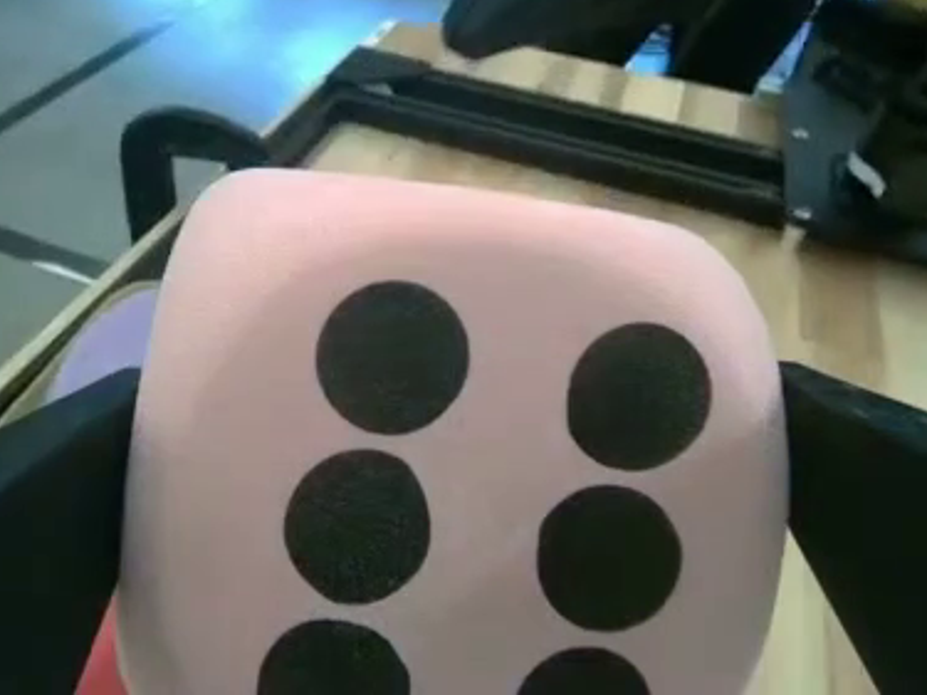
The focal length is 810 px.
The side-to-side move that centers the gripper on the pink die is 3 mm to the left.
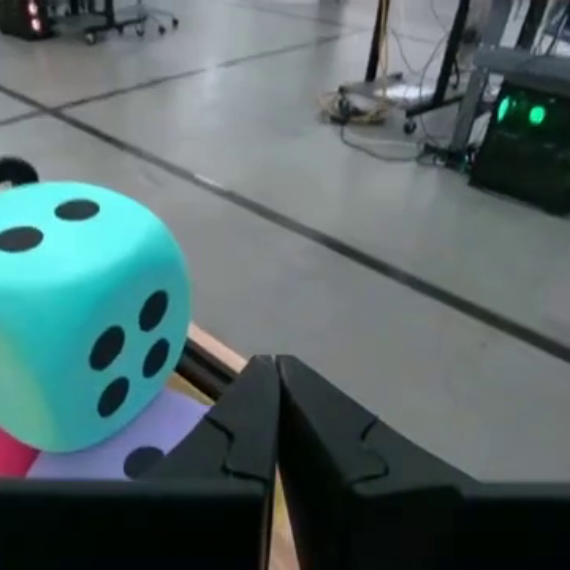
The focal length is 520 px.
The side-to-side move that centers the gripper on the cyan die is 67 mm to the left.
